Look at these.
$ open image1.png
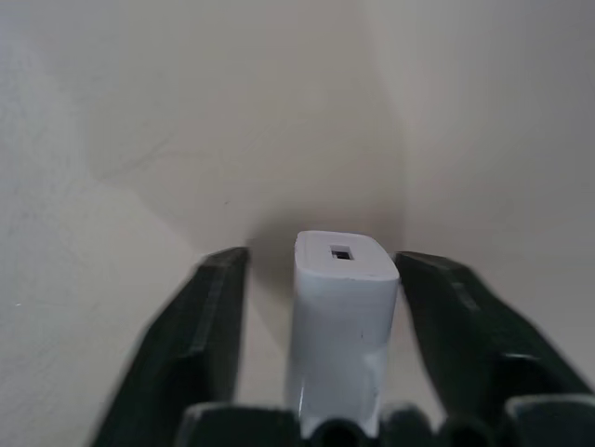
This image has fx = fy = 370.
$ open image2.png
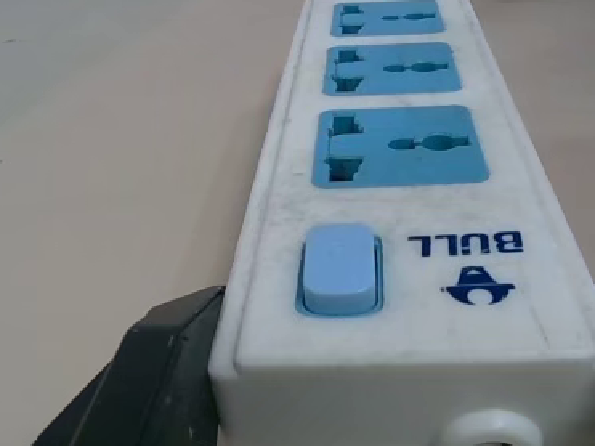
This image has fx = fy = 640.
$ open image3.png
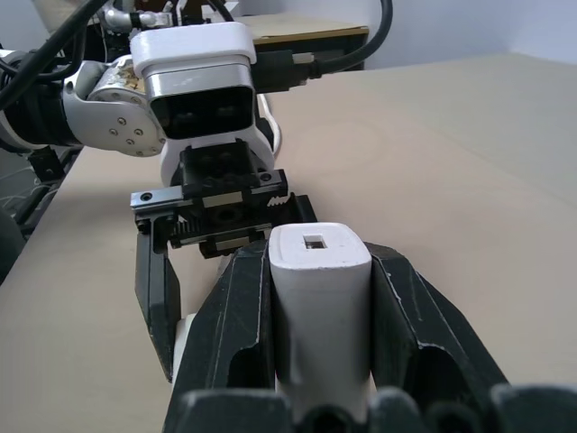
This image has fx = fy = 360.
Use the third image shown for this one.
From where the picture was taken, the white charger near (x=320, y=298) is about 7.1cm away.
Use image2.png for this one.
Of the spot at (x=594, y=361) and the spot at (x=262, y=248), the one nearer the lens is the spot at (x=594, y=361).
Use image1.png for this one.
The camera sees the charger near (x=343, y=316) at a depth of 8.1cm.
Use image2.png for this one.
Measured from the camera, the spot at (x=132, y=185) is 19.3cm away.
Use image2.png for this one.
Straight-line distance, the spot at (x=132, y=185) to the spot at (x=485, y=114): 10.7cm.
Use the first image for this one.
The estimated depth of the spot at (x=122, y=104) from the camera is 9.7cm.
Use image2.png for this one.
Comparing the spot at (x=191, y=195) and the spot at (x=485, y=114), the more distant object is the spot at (x=191, y=195).
